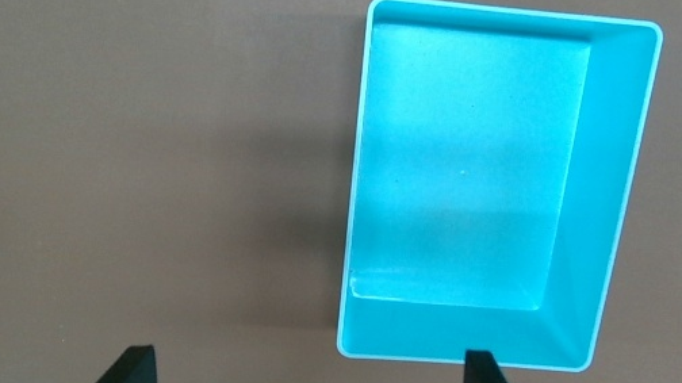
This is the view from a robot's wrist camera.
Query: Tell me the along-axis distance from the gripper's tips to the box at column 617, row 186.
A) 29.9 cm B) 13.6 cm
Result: A)
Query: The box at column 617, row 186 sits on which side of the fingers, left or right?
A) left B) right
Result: B)
